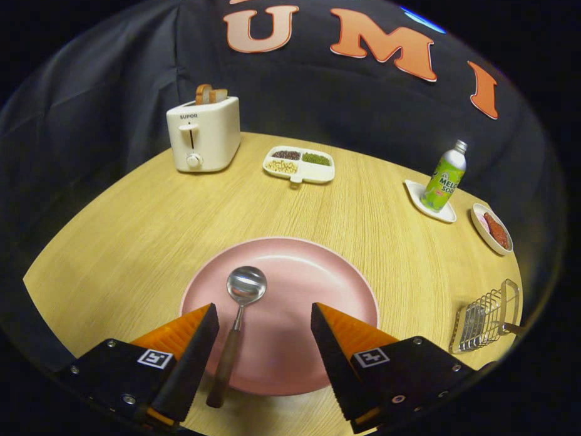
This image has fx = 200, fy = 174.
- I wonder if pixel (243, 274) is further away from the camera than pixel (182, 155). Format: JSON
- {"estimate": false}
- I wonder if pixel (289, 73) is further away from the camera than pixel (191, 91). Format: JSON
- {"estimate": false}
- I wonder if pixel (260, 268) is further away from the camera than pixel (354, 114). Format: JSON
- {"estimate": false}
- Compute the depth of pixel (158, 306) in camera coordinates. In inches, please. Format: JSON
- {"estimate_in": 7.4}
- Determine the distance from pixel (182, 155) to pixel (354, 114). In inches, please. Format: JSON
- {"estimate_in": 22.2}
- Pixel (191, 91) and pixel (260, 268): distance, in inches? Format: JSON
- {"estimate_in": 35.0}
